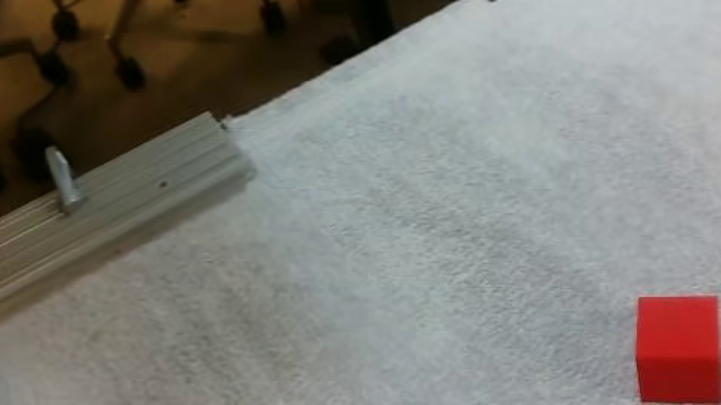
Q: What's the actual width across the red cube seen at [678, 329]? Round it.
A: 0.04 meters
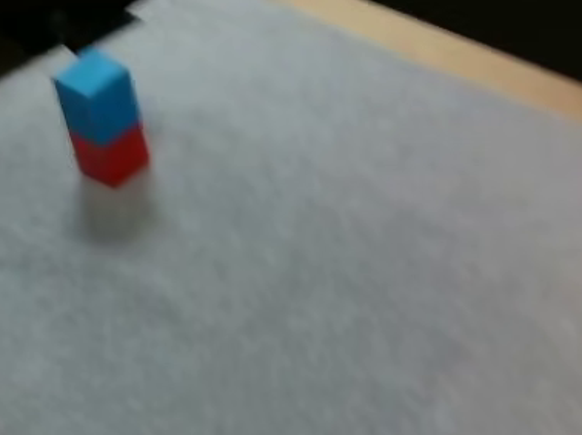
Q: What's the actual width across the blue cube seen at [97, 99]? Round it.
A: 0.05 meters
